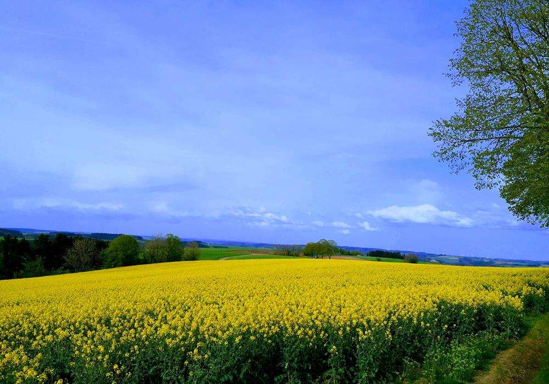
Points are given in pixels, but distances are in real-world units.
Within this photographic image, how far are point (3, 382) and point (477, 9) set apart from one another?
2301cm

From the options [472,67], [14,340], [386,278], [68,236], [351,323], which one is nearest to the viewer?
[351,323]

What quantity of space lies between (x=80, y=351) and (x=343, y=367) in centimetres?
672

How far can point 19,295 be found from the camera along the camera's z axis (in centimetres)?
1953

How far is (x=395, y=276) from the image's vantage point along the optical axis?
21.5 metres

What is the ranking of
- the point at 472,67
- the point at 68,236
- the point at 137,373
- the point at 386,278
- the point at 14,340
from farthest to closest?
the point at 68,236 → the point at 386,278 → the point at 472,67 → the point at 14,340 → the point at 137,373

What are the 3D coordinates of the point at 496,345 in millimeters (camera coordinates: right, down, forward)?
(6574, 4559, 10172)

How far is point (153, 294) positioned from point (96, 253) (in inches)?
2567

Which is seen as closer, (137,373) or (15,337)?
(137,373)

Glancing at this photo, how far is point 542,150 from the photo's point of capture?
16484 millimetres

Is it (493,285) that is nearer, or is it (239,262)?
(493,285)

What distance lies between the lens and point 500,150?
650 inches

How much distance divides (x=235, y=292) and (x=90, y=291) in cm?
991

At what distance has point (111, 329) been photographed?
34.8 ft

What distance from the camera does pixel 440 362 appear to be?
8758 millimetres

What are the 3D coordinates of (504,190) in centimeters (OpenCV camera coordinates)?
(1424, -12, 2125)

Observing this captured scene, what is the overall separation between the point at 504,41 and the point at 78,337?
21.2 meters

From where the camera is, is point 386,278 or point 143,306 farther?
point 386,278

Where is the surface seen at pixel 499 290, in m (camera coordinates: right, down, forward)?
(10.04, 4.39, 15.31)

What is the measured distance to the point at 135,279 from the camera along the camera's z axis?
25.8 m

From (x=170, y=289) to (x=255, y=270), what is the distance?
11.6 m

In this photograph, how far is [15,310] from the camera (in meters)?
14.2

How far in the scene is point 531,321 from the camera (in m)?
13.2
